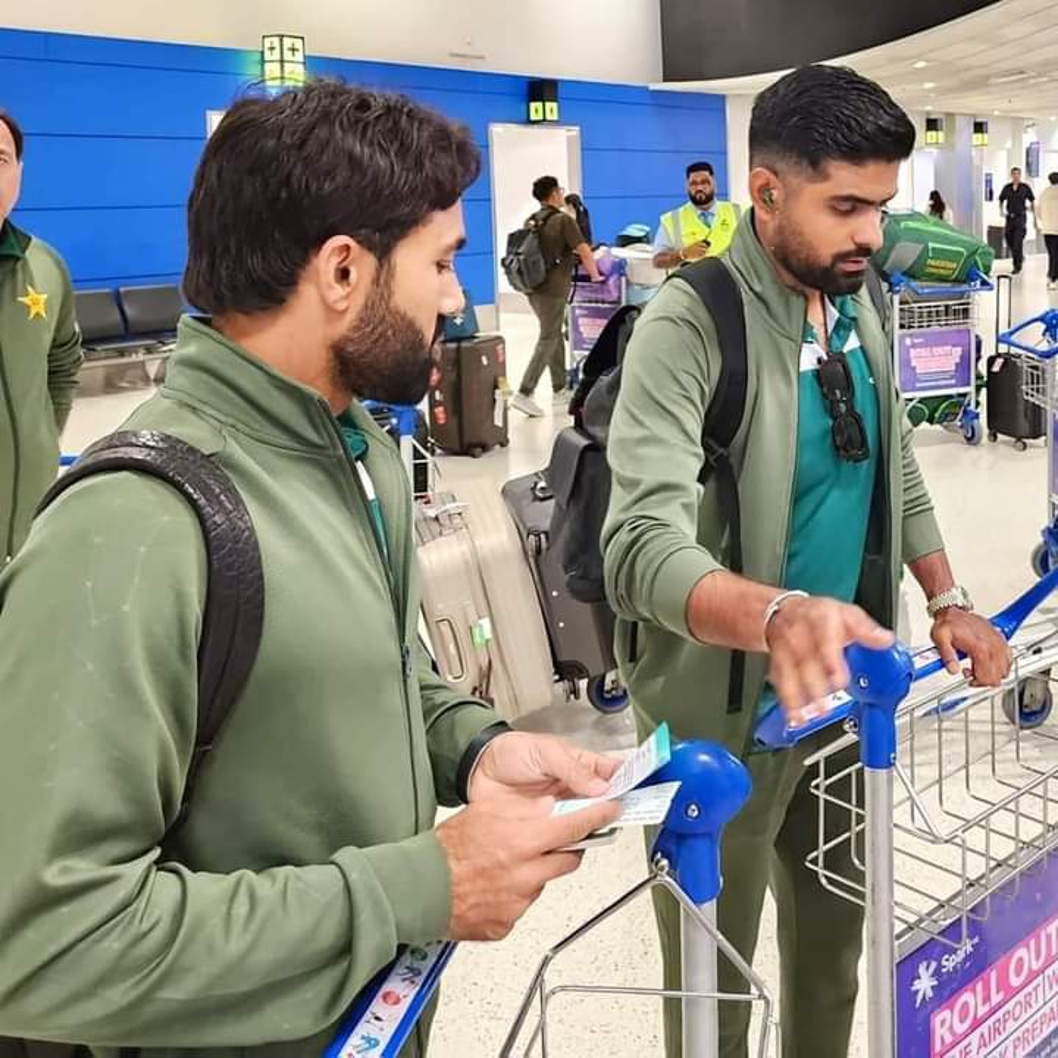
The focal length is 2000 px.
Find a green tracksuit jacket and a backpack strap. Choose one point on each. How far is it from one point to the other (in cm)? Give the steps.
Green tracksuit jacket: at (766, 473), depth: about 226.4 cm
Backpack strap: at (726, 416), depth: about 227.8 cm
Offset in the image plane: about 7.9 cm
Depth offset = 227.8 - 226.4 = 1.4 cm
Total distance = sqrt(offset in the image plane^2 + depth offset^2) = sqrt(7.9^2 + 1.4^2) = 8.0 cm
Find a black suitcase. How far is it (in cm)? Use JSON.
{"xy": [556, 603], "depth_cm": 396.5}
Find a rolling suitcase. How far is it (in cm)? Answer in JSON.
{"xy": [481, 609], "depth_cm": 391.3}
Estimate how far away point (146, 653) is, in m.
1.63
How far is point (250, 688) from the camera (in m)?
1.69
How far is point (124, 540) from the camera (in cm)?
163.6
